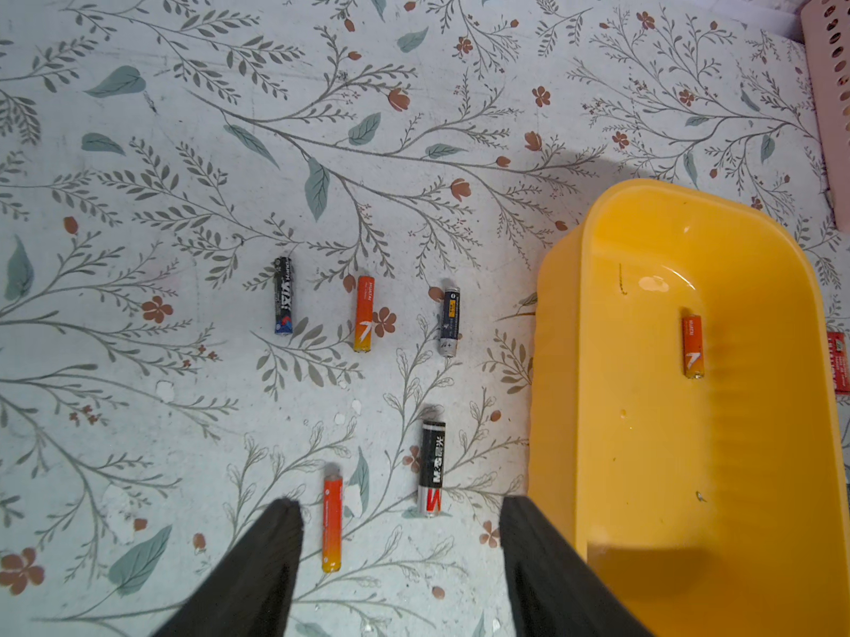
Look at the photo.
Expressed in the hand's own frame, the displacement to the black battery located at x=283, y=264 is 7.4 cm to the left, 1.7 cm up and 13.7 cm forward.
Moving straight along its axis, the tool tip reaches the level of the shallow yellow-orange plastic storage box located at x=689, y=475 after 10.7 cm.
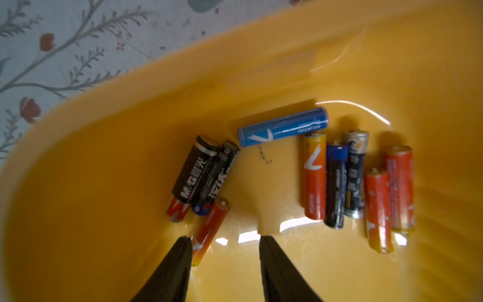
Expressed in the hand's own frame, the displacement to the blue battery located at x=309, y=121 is 3.7 cm to the right, 6.3 cm up and 1.5 cm forward.
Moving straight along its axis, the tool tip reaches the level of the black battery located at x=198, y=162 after 1.3 cm.
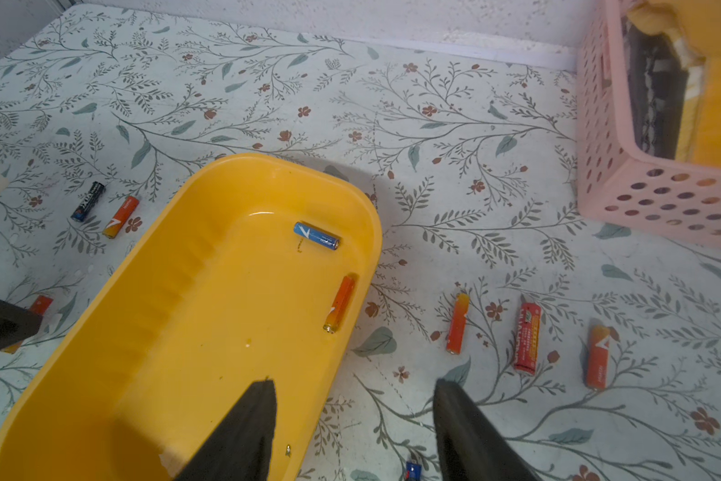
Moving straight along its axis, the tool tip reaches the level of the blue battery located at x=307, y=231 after 18.5 cm.
